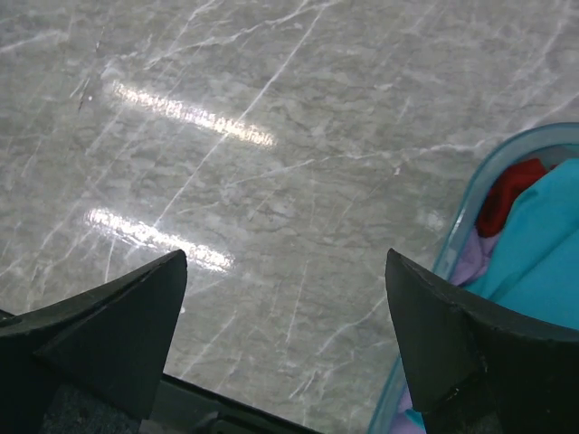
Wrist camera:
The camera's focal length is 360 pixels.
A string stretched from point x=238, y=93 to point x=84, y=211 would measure 208 mm.
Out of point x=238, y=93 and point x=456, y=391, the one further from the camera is point x=238, y=93.
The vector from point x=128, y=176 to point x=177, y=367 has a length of 210 mm.
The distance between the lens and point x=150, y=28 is 366 mm.
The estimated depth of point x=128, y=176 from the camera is 374 mm.
